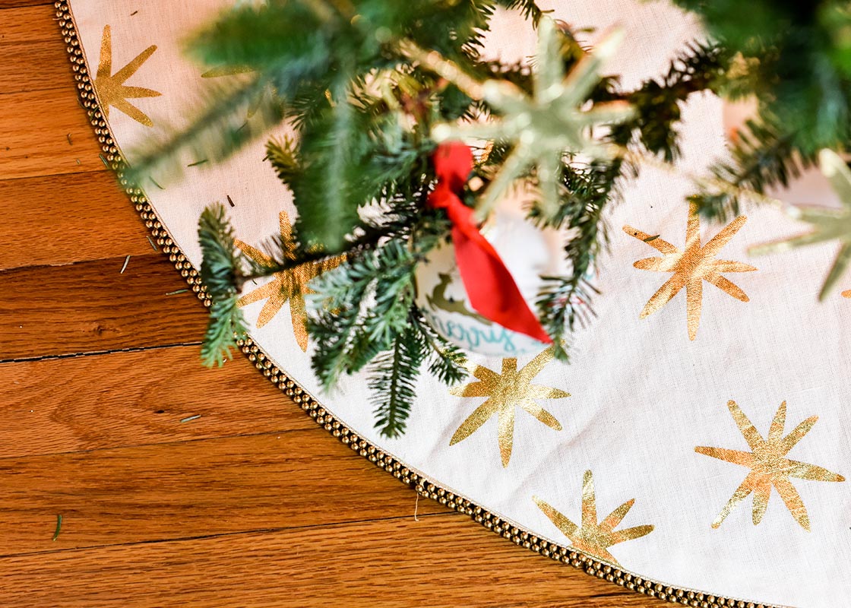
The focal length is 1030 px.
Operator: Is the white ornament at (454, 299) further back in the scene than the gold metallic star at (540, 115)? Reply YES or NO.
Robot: YES
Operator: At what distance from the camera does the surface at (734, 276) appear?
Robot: Estimated at 72.0 cm.
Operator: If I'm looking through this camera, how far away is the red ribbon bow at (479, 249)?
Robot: Estimated at 48.4 cm.
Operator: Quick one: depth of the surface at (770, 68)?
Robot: Roughly 43.6 cm.
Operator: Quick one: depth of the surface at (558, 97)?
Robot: I'd say 39.6 cm.
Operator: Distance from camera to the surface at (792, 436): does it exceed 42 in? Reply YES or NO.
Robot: NO
